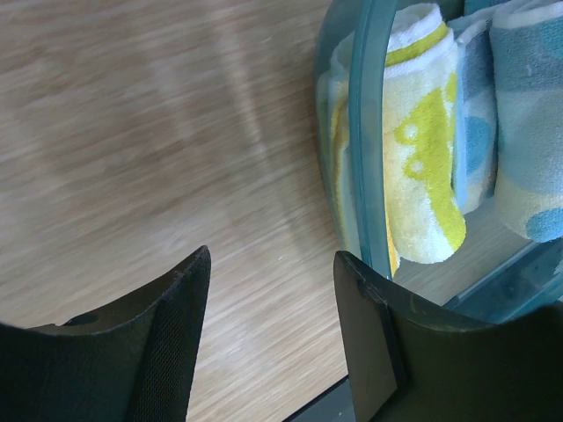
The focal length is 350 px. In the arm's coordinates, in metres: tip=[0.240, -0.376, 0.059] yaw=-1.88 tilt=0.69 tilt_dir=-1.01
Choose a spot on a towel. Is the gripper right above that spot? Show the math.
Towel: at (427, 223)
Where the gripper would land: (235, 219)
Offset right in the picture ≈ 0.080 m
Offset up in the picture ≈ 0.003 m
Picture right, in the arm's axes = (cos(yaw), sin(yaw)) = (cos(-1.88), sin(-1.88)) = (-0.304, -0.953)
Picture up, in the arm's axes = (-sin(yaw), cos(yaw)) = (0.953, -0.304)
Move = offset right · picture right + offset up · picture up = 0.080 · (-0.304, -0.953) + 0.003 · (0.953, -0.304) = (-0.021, -0.077) m
Goal = tip + move = (0.240, -0.376) + (-0.021, -0.077) = (0.219, -0.453) m
Distance to move = √((-0.021)² + (-0.077)²) = 0.080 m
Lined up (within 0.02 m)? 0.080 ≥ 0.02, so no
